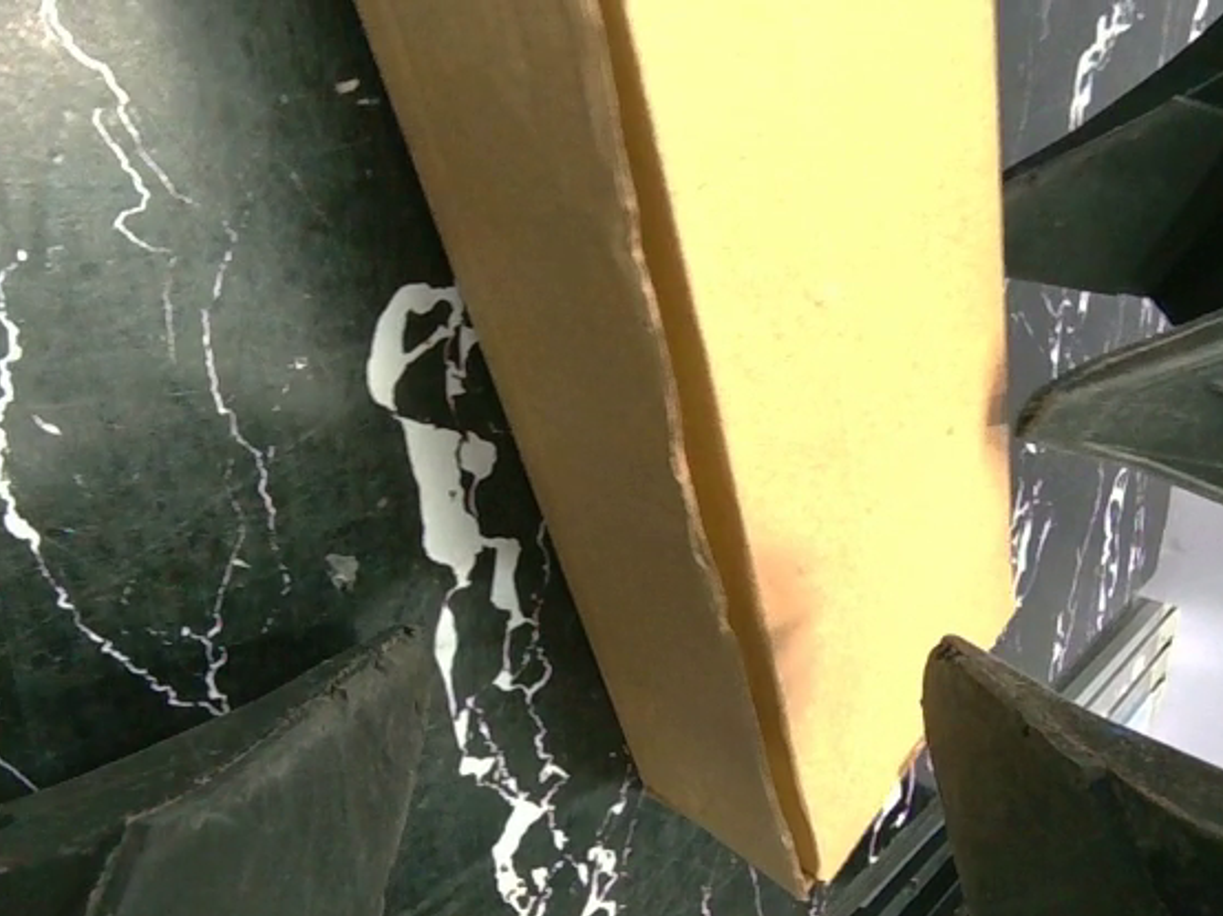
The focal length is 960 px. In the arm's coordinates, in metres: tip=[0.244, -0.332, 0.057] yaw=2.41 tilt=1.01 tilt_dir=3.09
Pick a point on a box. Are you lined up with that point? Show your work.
Box: pixel (707, 166)
Going straight down, the gripper lands at: (494, 591)
Offset right in the image ≈ -0.008 m, after correcting for the viewing angle (in raw pixels, the point is right of the landing spot)
Offset up in the image ≈ 0.070 m
Image right, in the arm's axes = (cos(yaw), sin(yaw)) = (cos(2.41), sin(2.41)) = (-0.744, 0.668)
Image up, in the arm's axes = (-sin(yaw), cos(yaw)) = (-0.668, -0.744)
Move = offset right × image right + offset up × image up = -0.008 × (-0.744, 0.668) + 0.070 × (-0.668, -0.744) = (-0.041, -0.057) m
New position = tip + move = (0.244, -0.332) + (-0.041, -0.057) = (0.203, -0.389) m
Distance to move = √((-0.041)² + (-0.057)²) = 0.070 m
Lined up (within 0.02 m)? 0.070 ≥ 0.02, so no
